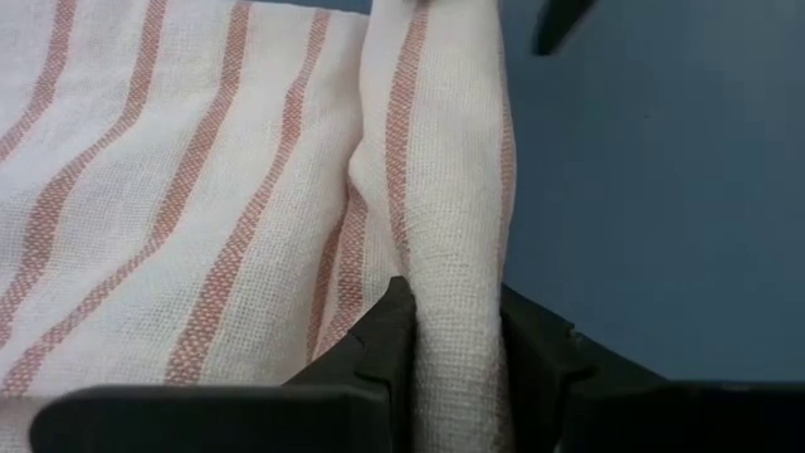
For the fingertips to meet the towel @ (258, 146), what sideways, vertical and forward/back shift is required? left: 64 millimetres, up: 34 millimetres, forward: 52 millimetres
